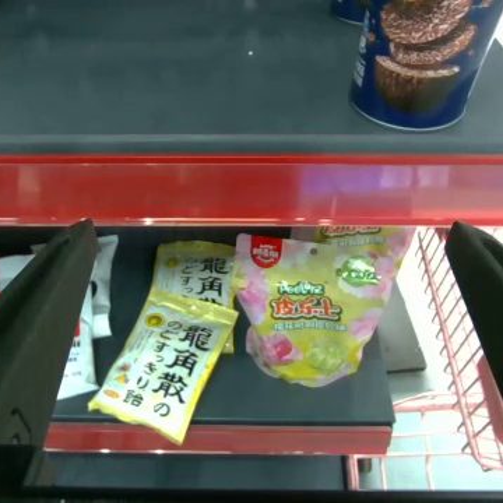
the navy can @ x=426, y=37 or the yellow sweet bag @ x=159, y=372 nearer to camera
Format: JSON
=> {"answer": "navy can"}
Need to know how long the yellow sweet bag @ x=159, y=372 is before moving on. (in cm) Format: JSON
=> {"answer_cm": 18}
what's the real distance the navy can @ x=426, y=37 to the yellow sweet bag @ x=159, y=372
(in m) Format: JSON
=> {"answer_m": 0.49}
